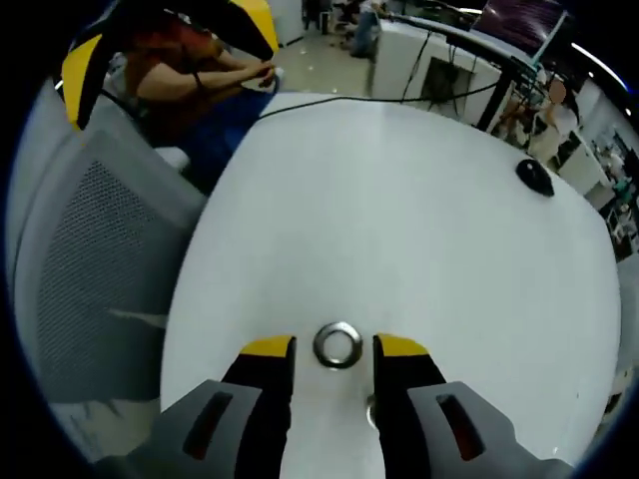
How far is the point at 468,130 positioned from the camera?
267mm

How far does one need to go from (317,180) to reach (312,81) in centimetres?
235.9

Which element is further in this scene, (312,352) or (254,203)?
(254,203)

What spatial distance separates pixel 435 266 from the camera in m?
0.168

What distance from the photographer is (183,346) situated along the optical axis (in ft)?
0.444

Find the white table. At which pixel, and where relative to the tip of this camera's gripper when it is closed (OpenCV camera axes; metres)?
(399,199), offset (0.067, -0.105, 0.072)

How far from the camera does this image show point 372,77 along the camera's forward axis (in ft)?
6.304

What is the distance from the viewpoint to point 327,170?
212 mm

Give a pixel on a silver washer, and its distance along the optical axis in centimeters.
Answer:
(321, 343), 14.2 centimeters

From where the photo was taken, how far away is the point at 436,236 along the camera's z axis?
181 millimetres

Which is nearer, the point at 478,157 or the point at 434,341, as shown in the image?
the point at 434,341

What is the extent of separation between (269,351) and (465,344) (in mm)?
159

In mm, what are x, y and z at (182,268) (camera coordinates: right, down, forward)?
(-137, 24, 165)

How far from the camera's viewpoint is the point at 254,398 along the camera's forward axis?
0.053 m

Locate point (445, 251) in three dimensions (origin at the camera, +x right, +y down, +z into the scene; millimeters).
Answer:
(109, 8, 174)

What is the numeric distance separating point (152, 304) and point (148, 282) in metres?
0.024

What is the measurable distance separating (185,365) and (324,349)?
12.3 centimetres

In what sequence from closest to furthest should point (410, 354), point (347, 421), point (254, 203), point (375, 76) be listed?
point (410, 354) < point (347, 421) < point (254, 203) < point (375, 76)

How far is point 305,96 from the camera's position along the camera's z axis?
28.7 centimetres
